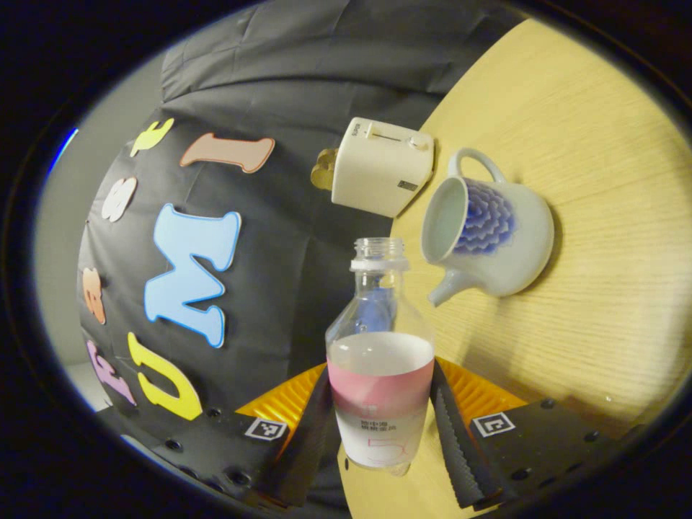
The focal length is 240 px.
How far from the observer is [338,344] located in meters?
0.11

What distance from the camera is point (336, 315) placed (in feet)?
1.78

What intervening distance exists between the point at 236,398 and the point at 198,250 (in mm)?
461

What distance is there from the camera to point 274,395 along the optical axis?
0.10 m

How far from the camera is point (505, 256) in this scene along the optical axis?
0.349ft

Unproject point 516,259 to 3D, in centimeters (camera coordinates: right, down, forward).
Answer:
(9.7, -0.1, 10.5)

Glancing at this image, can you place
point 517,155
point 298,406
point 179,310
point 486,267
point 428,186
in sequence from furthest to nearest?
point 179,310
point 428,186
point 517,155
point 486,267
point 298,406

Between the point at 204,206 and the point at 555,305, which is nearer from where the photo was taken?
the point at 555,305

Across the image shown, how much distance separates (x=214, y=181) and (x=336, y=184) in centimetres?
38.9

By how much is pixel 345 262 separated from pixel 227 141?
0.58 meters

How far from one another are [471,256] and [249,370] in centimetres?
59.7

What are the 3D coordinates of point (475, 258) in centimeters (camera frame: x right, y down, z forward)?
(7.0, -0.1, 11.1)

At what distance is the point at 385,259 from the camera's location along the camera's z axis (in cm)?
11.7

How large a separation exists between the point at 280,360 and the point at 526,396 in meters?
0.54

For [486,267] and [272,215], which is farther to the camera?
[272,215]

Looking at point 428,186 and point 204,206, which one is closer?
point 428,186

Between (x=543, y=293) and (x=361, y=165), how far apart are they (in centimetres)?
32.7

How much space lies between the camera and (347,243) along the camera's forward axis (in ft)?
1.88

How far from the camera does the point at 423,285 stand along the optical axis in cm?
31.8

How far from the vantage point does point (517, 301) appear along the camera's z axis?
5.25 inches

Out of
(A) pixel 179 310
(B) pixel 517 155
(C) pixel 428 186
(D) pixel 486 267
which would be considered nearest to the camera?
(D) pixel 486 267

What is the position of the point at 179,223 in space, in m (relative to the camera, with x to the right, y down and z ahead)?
(-0.473, -0.114, 0.516)

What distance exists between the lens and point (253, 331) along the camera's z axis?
0.51 meters
